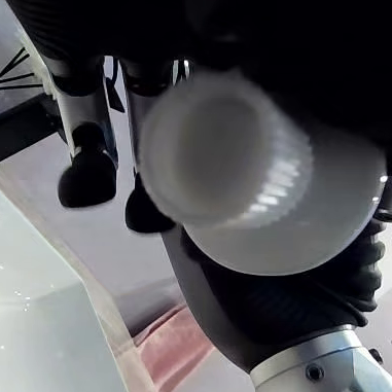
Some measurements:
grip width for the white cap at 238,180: 4 cm
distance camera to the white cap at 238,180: 6 cm
